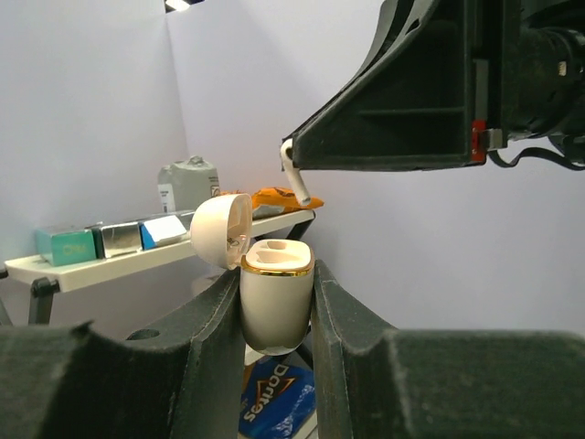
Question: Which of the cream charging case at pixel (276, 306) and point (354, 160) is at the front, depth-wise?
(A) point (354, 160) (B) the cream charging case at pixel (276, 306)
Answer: (B)

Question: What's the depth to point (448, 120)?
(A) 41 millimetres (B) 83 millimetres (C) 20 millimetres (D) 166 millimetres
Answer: (D)

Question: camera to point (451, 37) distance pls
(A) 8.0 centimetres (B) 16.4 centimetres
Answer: (B)

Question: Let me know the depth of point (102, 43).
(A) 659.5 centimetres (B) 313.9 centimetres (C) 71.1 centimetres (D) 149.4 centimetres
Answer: (C)

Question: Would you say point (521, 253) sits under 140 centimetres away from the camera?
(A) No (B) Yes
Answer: (B)

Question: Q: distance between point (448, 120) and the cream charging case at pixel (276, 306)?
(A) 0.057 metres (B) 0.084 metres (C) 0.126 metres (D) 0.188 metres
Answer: (C)

